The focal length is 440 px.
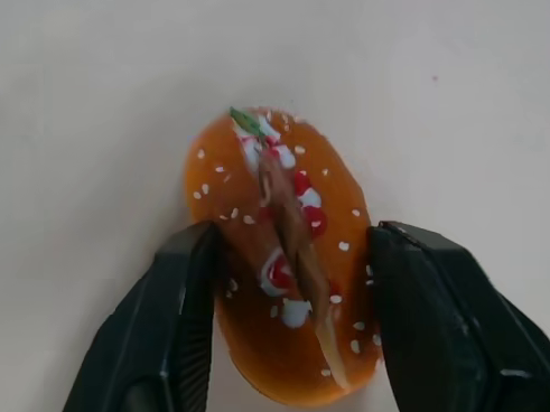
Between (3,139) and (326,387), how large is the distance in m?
0.120

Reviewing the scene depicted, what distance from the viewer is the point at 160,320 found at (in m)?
0.064

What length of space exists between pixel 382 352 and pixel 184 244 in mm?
47

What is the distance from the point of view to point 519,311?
65mm

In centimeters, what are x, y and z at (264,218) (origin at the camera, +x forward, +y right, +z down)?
(9.1, -0.2, 0.3)

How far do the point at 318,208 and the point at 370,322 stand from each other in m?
0.025

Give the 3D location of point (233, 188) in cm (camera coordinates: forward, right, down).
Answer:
(9.8, -0.9, -0.4)

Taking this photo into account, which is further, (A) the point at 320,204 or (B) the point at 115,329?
(A) the point at 320,204

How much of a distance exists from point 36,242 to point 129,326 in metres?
0.073

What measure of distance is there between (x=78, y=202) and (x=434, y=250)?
99 mm

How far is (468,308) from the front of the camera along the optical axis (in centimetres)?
6.4

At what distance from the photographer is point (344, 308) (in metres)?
0.087

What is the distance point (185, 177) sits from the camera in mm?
119

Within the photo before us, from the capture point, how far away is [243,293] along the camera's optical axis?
91mm

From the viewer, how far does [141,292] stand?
69 millimetres

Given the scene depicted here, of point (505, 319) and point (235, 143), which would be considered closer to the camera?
point (505, 319)

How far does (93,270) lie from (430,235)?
0.086 meters

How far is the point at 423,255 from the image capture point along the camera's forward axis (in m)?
0.074

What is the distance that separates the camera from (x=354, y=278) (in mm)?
91

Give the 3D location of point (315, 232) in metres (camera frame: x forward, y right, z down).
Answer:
(0.089, 0.008, 0.005)
